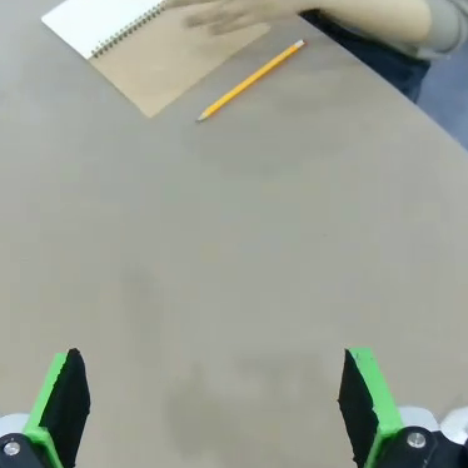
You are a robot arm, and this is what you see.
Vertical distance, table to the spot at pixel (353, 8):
0.089 m.
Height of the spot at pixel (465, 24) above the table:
0.061 m.
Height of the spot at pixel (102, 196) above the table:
0.000 m.
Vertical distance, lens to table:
0.444 m.
